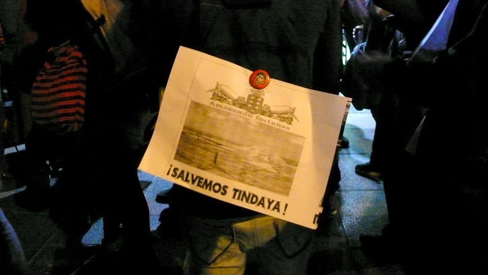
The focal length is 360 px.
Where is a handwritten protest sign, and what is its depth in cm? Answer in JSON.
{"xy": [245, 138], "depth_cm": 84.2}
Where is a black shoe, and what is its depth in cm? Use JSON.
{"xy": [369, 172], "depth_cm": 275.7}
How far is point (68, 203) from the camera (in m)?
2.479
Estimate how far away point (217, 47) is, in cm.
83.7
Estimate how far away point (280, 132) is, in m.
0.839
